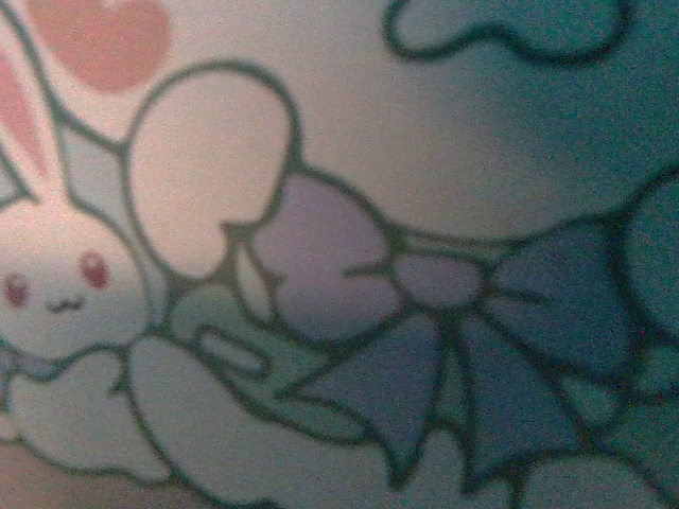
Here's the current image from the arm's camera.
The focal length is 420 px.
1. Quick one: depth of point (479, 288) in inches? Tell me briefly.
0.9 in from the camera.
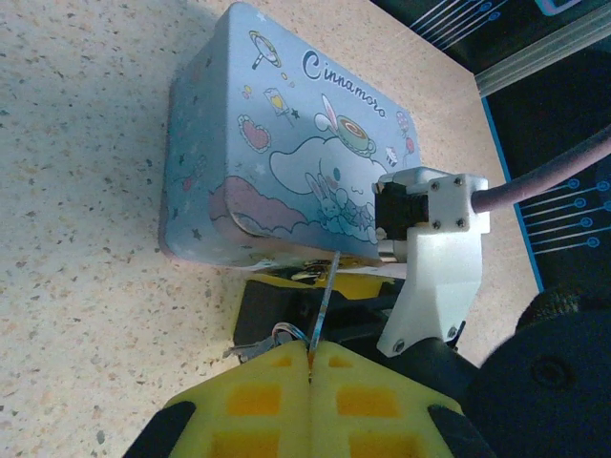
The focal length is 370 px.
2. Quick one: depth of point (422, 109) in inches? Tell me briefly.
20.1 in from the camera.
